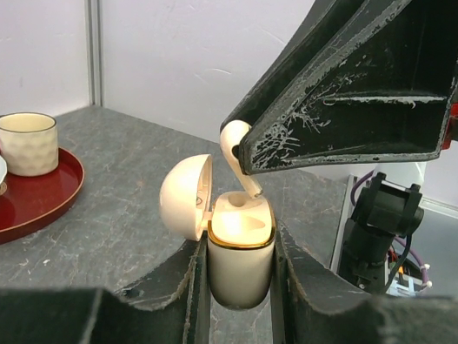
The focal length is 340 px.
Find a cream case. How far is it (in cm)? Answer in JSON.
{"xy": [239, 221], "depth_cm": 11.5}
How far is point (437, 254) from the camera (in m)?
0.603
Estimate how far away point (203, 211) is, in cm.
12.2
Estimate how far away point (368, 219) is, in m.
0.477
